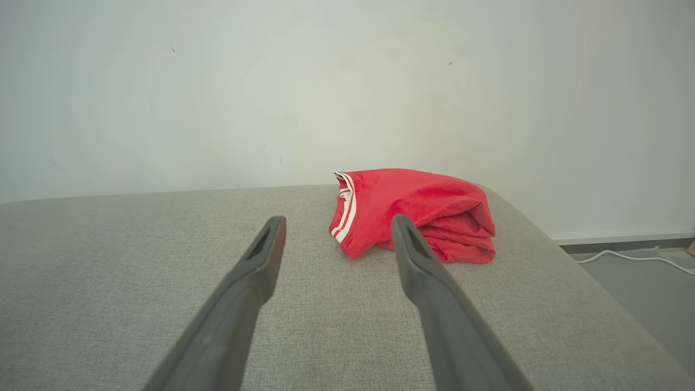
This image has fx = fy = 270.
Question: distance from camera to pixel 166,121?
Answer: Approx. 58.0 cm.

Question: Can you tell how far pixel 587,105 is from the camera?
Answer: Approx. 59.0 cm.

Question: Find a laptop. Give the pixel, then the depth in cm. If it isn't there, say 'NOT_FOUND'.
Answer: NOT_FOUND

Question: Where in the image do you see the garment, and how far from the camera (in cm)? If it isn't there, say 'NOT_FOUND'.
Answer: 418,212, 30.2 cm

